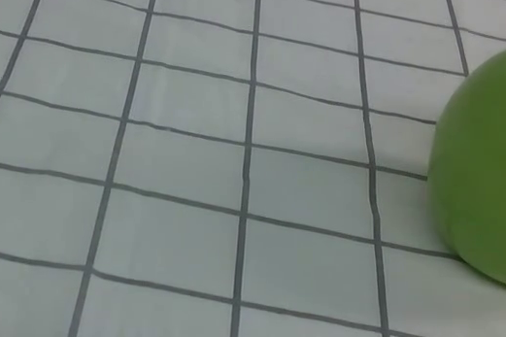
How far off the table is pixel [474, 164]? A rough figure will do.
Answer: about 0.04 m
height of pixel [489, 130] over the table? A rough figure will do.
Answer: about 0.05 m
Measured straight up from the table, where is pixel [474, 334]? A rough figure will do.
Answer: about 0.00 m
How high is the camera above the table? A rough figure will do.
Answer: about 0.20 m
